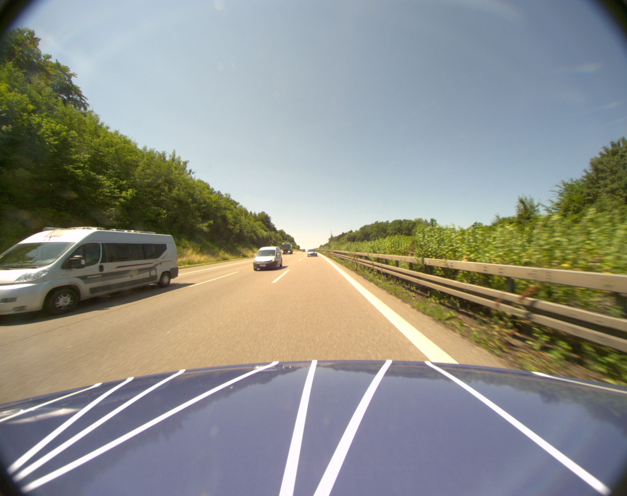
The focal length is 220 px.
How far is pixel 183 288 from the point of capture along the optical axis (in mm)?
10482

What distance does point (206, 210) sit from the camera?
4270 cm

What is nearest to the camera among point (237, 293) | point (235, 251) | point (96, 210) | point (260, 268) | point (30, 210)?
point (237, 293)

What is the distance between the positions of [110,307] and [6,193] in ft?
60.8

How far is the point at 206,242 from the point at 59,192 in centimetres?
2138

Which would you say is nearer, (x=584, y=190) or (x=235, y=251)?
(x=584, y=190)

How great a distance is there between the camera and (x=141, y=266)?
8647 millimetres

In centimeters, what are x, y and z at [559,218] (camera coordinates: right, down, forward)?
(2606, -341, 2340)

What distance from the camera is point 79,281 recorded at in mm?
6370

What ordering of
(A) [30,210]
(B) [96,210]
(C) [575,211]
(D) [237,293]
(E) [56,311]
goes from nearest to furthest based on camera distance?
(E) [56,311], (D) [237,293], (A) [30,210], (B) [96,210], (C) [575,211]

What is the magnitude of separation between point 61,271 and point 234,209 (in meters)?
62.0

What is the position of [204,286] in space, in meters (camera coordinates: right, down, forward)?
(-5.34, 1.75, 10.70)

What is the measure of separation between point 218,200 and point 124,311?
149ft

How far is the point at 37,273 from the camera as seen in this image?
5889 mm

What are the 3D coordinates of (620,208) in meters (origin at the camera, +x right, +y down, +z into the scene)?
(24.89, -3.41, 17.95)

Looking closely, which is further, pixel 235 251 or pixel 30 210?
pixel 235 251

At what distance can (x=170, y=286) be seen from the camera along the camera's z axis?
34.0ft

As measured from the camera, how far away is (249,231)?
74923mm

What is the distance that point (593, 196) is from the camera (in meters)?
20.6

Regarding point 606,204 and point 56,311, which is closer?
point 56,311

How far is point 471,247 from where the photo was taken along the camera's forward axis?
16.0 feet

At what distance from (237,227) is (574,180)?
190 ft

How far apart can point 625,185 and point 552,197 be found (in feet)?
22.1
